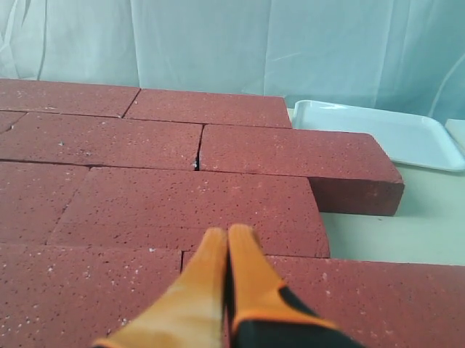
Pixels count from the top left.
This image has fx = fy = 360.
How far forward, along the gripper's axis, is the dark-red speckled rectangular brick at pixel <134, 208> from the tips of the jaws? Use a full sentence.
The approach-axis offset between the TCP and the dark-red speckled rectangular brick at pixel <134, 208> is 19.8 centimeters.
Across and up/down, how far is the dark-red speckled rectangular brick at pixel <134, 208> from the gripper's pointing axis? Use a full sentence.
To center the dark-red speckled rectangular brick at pixel <134, 208> on the tool axis, the gripper moves 8.7 centimeters left and 8.9 centimeters down.
